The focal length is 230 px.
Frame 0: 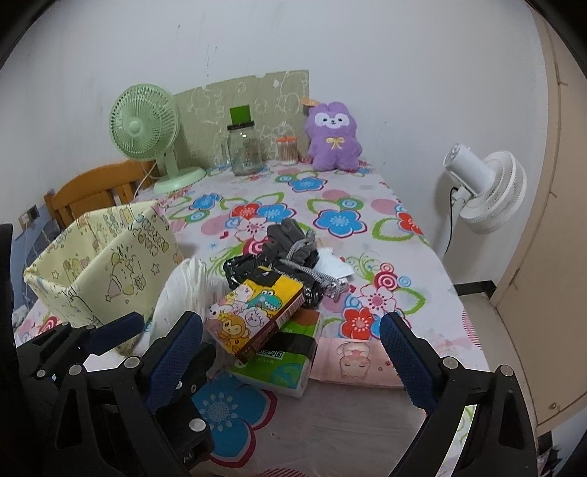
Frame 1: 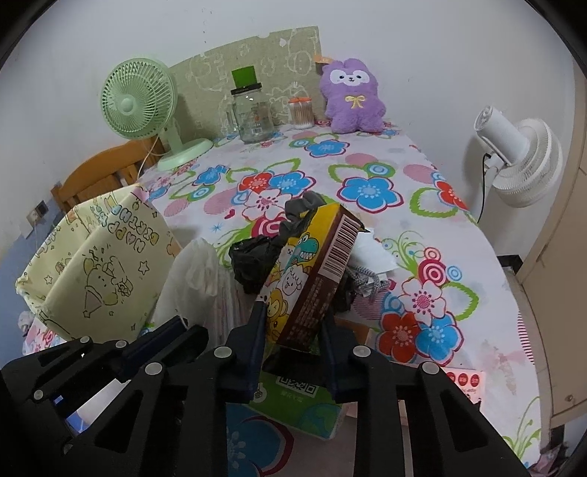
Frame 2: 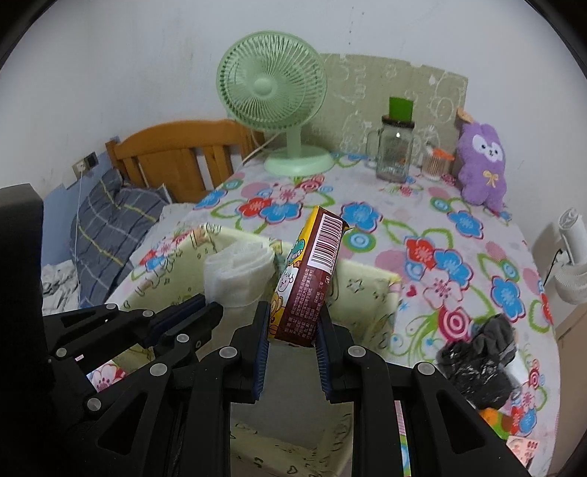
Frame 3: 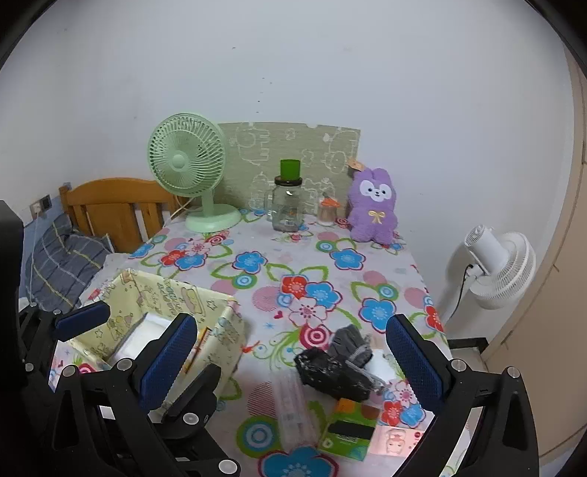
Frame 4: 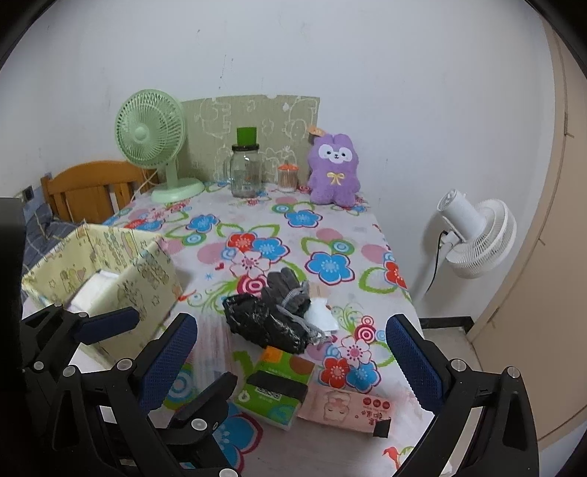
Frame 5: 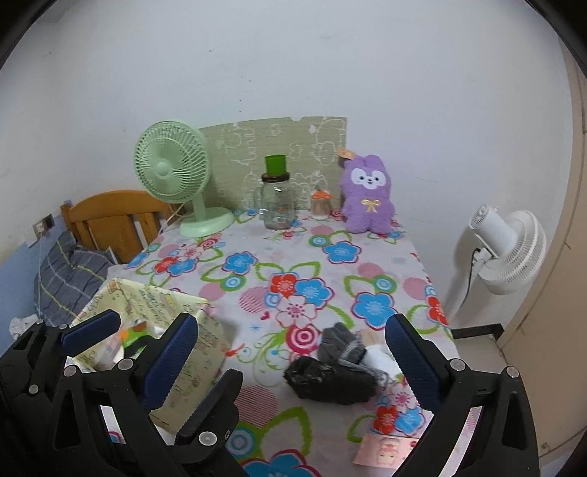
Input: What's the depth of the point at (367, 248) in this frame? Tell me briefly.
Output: Approximately 490 mm.
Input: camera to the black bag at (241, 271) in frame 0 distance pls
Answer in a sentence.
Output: It's about 225 mm away.
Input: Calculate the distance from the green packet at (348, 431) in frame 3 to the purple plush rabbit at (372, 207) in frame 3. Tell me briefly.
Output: Somewhere around 502 mm.
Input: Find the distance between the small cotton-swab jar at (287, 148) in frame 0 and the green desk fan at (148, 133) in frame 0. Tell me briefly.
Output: Just about 369 mm.
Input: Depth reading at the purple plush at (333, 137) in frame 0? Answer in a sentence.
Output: I'd say 521 mm.
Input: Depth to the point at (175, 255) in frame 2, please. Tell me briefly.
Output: 193 mm, roughly.
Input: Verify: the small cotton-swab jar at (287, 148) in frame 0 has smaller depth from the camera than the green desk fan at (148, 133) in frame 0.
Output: No
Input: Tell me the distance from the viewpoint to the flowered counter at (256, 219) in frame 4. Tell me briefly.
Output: Around 487 mm.
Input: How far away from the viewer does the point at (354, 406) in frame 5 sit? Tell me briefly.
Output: Close to 203 mm.
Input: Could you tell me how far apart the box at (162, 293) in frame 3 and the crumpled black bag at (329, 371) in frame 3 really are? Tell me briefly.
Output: ~245 mm
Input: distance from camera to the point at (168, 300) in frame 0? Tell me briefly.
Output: 169 mm from the camera.
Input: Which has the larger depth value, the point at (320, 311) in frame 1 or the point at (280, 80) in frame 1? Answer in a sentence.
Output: The point at (280, 80) in frame 1 is deeper.
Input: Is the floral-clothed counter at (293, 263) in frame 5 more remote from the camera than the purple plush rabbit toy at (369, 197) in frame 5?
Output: No
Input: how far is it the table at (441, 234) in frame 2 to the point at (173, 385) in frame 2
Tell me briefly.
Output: About 399 mm.
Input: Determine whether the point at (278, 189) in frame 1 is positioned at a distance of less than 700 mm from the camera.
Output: Yes
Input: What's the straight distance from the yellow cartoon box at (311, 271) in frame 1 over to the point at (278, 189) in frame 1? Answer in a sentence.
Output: My estimate is 224 mm.
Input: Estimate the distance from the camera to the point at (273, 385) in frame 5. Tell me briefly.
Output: Looks like 236 mm.
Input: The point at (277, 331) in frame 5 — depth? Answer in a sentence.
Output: I'd estimate 313 mm.
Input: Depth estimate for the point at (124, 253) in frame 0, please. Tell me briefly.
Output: Looks like 175 mm.
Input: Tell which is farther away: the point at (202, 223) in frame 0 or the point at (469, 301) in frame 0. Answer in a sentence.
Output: It would be the point at (469, 301) in frame 0.
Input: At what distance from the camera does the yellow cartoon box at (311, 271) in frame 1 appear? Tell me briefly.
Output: Maybe 99 mm.
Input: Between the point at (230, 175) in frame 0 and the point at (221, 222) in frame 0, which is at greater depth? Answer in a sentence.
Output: The point at (230, 175) in frame 0 lies farther out.
